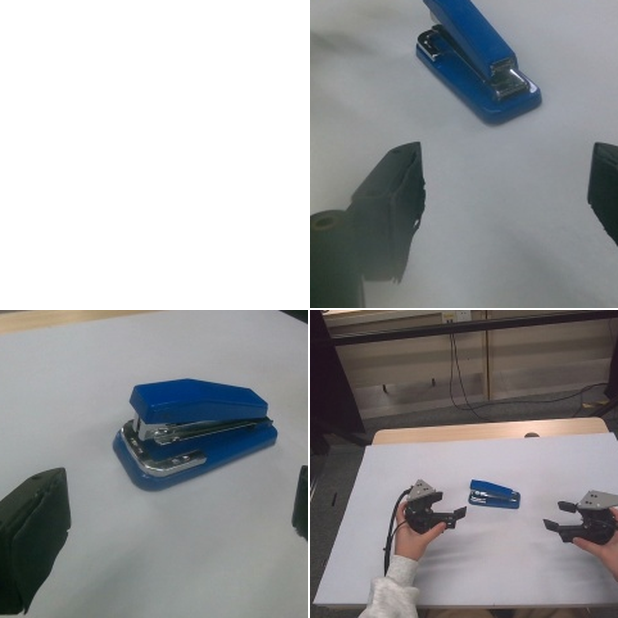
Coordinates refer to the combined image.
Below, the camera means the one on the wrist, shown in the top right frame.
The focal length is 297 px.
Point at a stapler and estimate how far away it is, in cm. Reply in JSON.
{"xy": [478, 53], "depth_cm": 20.9}
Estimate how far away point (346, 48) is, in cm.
30.0
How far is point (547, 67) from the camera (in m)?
0.254
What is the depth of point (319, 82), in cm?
26.0
